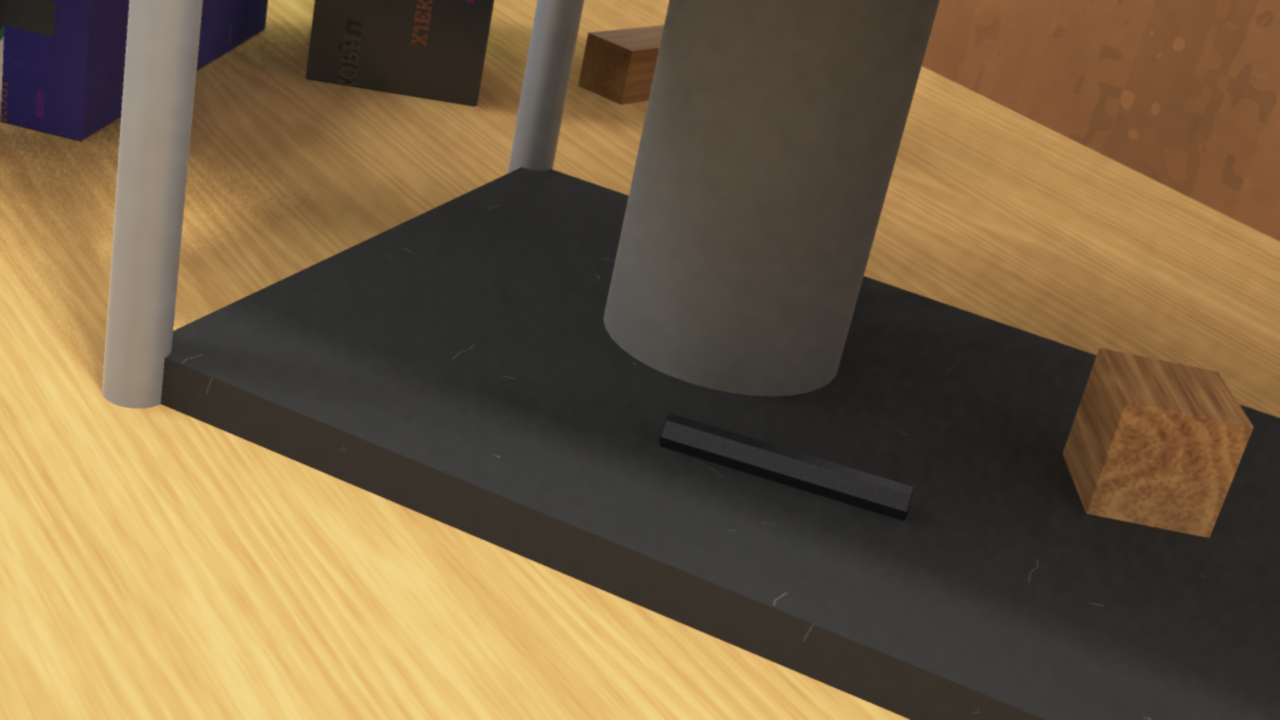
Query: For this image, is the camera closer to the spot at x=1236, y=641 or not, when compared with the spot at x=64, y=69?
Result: Yes
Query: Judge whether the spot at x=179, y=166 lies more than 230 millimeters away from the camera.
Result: Yes
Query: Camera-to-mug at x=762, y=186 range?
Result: Roughly 437 millimeters
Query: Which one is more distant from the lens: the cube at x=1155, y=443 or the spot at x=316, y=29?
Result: The spot at x=316, y=29
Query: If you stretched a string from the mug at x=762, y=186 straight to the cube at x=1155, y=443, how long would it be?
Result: Roughly 121 millimeters
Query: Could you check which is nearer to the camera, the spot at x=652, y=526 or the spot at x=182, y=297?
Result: The spot at x=652, y=526
